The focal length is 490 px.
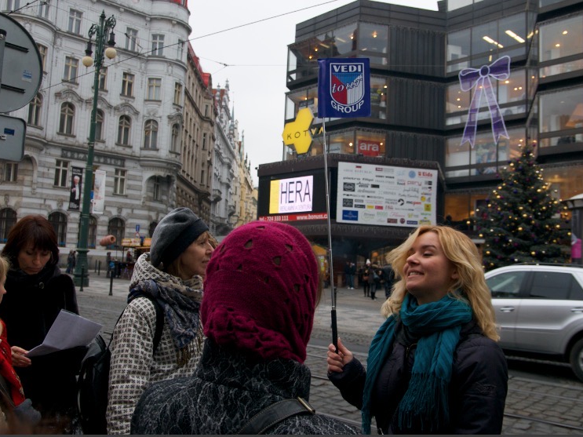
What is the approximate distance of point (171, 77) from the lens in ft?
140

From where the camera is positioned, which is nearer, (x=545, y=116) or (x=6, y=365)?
(x=6, y=365)

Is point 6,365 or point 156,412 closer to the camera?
point 156,412

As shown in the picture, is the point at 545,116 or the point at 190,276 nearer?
the point at 190,276

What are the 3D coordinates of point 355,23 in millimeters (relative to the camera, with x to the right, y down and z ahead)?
(4771, -14425, 36344)

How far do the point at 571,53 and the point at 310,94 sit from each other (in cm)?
1793

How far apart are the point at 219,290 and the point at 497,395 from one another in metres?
1.34

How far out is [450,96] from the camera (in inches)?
1451

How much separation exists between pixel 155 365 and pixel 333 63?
11.6 ft

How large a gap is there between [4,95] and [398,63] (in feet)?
118

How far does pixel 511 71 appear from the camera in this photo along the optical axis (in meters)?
33.8

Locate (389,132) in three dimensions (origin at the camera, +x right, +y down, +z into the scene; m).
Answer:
(7.20, -6.33, 35.97)

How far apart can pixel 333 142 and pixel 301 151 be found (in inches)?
99.3

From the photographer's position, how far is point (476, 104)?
116ft

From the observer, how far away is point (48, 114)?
37.8 meters

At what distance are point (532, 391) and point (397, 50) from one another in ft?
111

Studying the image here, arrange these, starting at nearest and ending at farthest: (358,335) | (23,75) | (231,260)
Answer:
(231,260) → (23,75) → (358,335)

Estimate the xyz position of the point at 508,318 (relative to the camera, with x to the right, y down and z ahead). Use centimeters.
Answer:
(371, 172, 839)

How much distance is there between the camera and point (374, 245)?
33312mm

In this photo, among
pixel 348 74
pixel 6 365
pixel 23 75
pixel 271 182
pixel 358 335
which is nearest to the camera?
pixel 6 365

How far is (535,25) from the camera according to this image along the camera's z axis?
2827cm

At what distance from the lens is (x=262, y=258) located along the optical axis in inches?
54.0

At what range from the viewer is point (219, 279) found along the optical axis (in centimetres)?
141
